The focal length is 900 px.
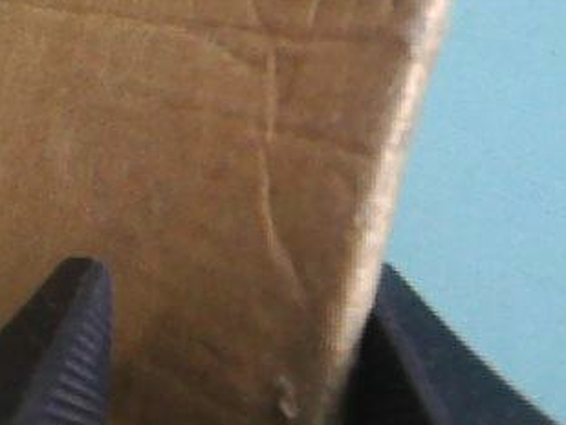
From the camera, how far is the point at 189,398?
0.117 m

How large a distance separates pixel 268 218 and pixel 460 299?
12.6cm

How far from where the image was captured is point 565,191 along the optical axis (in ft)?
0.780

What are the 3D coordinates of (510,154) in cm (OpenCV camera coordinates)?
(5.7, -1.5, 23.5)

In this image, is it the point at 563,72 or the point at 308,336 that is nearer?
the point at 308,336

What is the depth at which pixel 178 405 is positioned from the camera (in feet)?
0.387

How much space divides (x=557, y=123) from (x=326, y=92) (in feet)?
0.463

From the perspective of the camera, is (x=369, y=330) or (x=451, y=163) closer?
(x=369, y=330)

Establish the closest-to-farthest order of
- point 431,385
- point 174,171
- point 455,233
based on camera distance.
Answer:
point 431,385 < point 174,171 < point 455,233

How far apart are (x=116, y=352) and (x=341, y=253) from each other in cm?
4.0

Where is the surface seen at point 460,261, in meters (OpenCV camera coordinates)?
(0.043, 0.011, 0.231)

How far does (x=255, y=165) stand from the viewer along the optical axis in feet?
0.389

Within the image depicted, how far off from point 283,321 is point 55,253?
5.3 centimetres

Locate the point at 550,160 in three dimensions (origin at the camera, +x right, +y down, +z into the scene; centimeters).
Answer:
(6.8, -1.4, 23.7)

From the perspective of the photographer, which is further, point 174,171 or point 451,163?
point 451,163

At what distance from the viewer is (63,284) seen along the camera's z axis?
0.356ft

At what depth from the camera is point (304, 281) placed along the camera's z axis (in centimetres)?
10.8

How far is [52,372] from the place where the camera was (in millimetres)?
90

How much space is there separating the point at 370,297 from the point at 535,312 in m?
0.137

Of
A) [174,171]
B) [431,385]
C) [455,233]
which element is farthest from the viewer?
[455,233]

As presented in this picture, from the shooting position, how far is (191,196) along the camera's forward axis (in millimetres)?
126

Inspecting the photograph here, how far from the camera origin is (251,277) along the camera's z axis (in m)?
0.114
